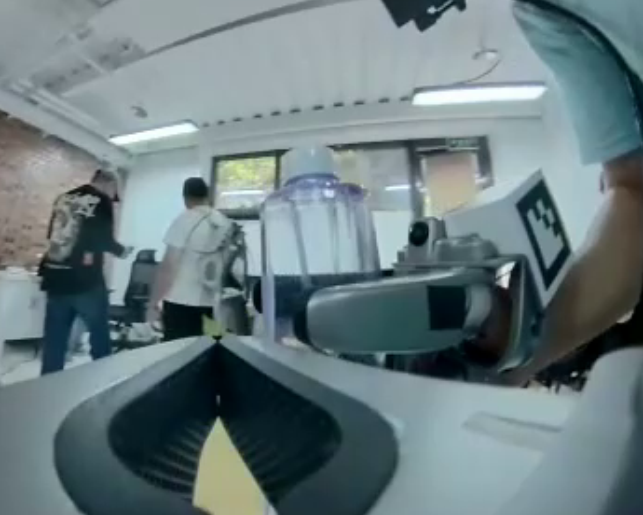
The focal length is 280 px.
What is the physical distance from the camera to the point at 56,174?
91.53 inches

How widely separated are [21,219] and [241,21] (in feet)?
10.196

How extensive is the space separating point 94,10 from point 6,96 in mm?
1629

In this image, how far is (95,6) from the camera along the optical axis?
113.5cm

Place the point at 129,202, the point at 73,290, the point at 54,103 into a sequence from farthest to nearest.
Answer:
the point at 129,202
the point at 54,103
the point at 73,290

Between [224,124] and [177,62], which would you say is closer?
[177,62]

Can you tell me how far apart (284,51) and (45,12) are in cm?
213.9

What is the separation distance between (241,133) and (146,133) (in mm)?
1222

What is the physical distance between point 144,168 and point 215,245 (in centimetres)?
319.8

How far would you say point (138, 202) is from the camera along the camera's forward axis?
3.577m

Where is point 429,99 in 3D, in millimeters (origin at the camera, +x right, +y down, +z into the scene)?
(983, -1266, 2225)

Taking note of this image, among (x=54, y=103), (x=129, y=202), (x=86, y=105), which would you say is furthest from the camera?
(x=129, y=202)

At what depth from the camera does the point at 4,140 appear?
155.7 centimetres

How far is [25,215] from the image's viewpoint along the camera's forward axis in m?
1.980

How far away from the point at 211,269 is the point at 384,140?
2.869 metres

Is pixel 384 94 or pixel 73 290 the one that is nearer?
pixel 73 290

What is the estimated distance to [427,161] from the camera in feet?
11.274

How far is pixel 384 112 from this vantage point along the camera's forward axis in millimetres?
3052

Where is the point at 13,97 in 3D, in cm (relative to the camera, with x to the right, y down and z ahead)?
(-318.3, -164.5, 150.7)

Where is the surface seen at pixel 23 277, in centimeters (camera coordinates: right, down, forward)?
(-279.2, 34.1, 176.7)

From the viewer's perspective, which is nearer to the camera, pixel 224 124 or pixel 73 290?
pixel 73 290

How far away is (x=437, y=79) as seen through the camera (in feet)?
8.637

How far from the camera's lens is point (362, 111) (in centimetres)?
308.2
